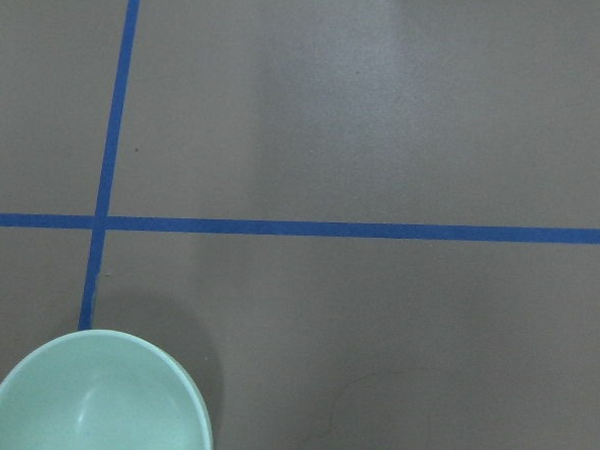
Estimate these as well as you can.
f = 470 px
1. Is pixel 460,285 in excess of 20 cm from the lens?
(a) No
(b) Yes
b
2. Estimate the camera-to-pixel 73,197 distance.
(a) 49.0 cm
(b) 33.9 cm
b
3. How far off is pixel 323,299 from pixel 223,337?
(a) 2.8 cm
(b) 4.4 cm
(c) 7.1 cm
c
